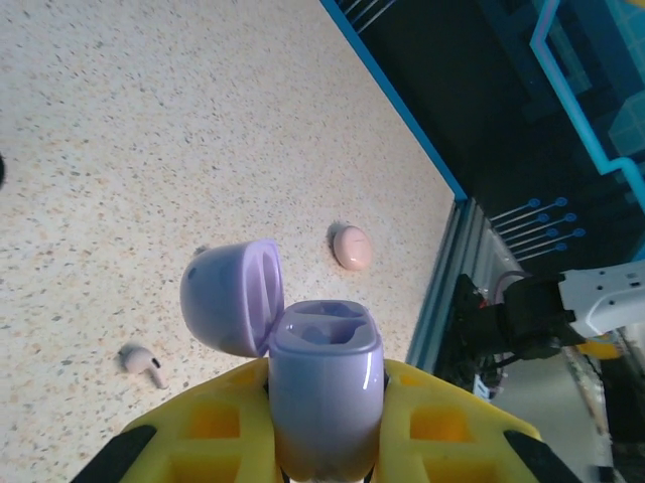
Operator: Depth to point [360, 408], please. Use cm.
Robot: It's about 6.9 centimeters away.
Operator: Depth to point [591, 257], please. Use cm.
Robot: It's about 73.1 centimeters away.
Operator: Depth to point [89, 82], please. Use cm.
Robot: It's about 29.3 centimeters away.
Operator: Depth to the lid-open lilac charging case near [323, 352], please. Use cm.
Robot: It's about 6.7 centimeters away.
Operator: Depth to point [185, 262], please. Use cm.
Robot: It's about 29.8 centimeters away.
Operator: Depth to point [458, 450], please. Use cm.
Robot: It's about 6.1 centimeters away.
